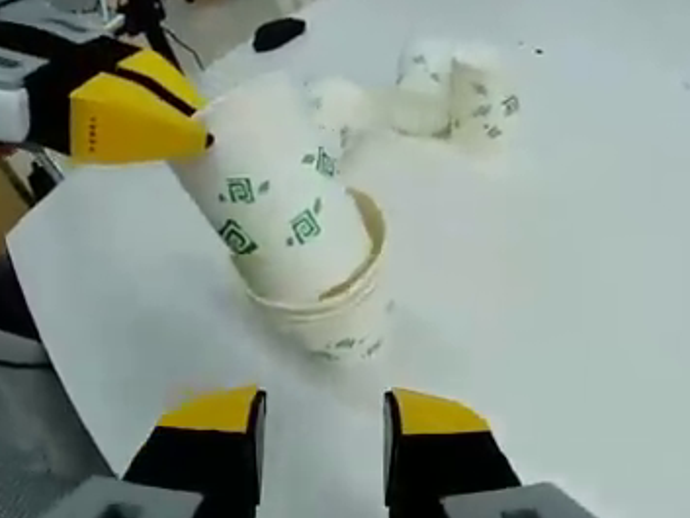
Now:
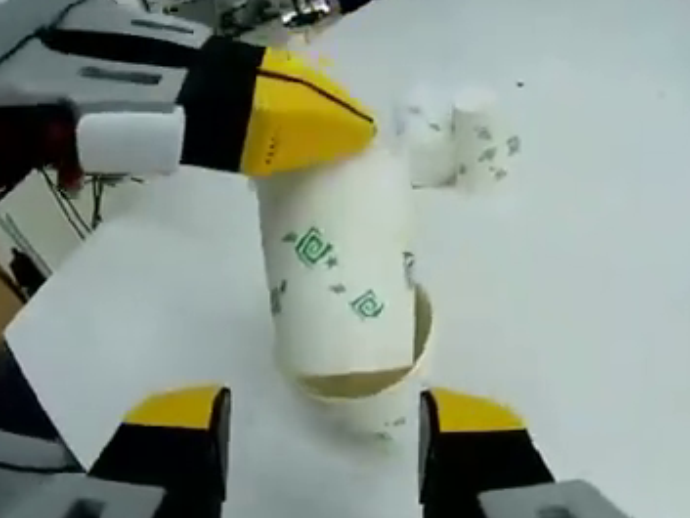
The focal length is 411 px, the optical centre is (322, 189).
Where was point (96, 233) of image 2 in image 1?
hidden
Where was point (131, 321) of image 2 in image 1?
[120, 233]
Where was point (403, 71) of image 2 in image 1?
[426, 23]
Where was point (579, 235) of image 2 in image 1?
[564, 210]
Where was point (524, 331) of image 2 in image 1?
[484, 295]
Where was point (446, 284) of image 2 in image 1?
[419, 233]
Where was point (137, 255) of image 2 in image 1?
[137, 172]
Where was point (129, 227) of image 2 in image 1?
hidden
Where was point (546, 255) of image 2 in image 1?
[524, 223]
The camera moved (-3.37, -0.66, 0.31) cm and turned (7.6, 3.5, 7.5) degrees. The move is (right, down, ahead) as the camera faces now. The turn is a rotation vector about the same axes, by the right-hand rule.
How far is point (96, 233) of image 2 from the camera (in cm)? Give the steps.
In image 1: hidden, so can't triangulate
Depth by eye ~ 53.4 cm
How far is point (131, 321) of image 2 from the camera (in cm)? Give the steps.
In image 1: (120, 233)
Lens distortion: too large to triangulate
Depth by eye ~ 36.3 cm
